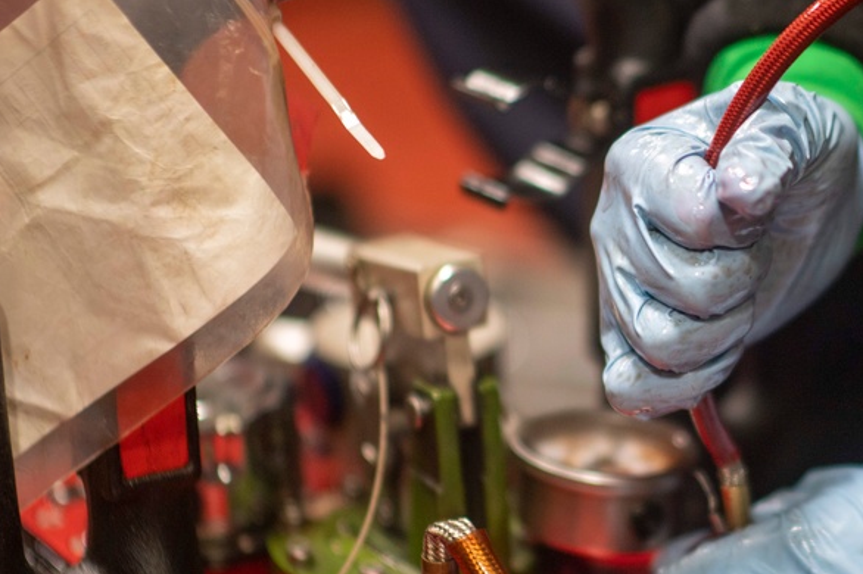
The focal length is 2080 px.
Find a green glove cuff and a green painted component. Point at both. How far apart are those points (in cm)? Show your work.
Green glove cuff: at (841, 91), depth ≈ 81.5 cm
Green painted component: at (495, 471), depth ≈ 77.9 cm
Offset in the image plane ≈ 19.8 cm
Depth offset = 81.5 - 77.9 = 3.6 cm
Total distance = sqrt(offset in the image plane^2 + depth offset^2) = sqrt(19.8^2 + 3.6^2) = 20.1 cm
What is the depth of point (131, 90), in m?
0.661
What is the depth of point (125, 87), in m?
0.661
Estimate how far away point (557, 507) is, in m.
0.773
